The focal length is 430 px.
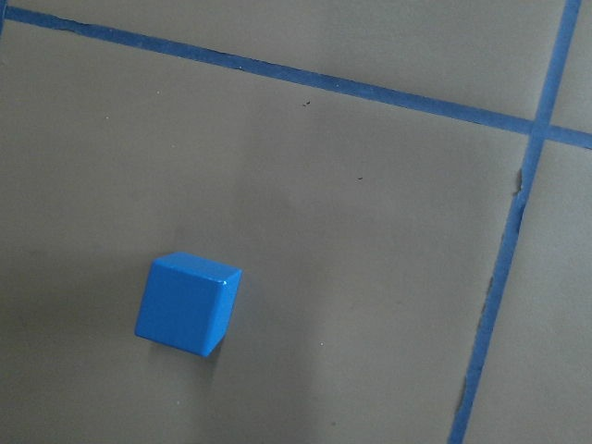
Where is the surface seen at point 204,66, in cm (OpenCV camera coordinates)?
(-6.6, -11.1, 30.7)

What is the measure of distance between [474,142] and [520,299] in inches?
4.45

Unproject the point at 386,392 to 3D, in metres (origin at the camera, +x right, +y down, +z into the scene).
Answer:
(0.064, 0.123, 0.306)

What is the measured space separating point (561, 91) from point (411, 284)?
0.546 feet

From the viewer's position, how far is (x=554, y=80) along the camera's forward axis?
0.949 ft

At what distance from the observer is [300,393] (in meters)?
0.311

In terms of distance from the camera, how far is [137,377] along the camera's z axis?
1.048 feet

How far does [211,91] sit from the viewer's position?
12.08 inches

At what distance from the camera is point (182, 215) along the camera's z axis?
31.2 centimetres

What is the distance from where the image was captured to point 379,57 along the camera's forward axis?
297 mm

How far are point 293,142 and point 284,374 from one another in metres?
0.167

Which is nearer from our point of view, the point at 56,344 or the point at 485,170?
the point at 485,170

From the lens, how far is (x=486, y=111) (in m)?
0.293

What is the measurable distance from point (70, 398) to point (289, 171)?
0.238 m

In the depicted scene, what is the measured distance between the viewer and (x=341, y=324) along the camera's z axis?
306 millimetres

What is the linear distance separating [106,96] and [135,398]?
225 millimetres

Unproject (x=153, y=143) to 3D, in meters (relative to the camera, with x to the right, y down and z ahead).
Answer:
(-0.105, -0.056, 0.311)

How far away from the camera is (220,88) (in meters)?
0.306

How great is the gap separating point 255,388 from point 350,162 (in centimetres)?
17.7

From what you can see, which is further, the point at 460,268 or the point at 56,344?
the point at 56,344
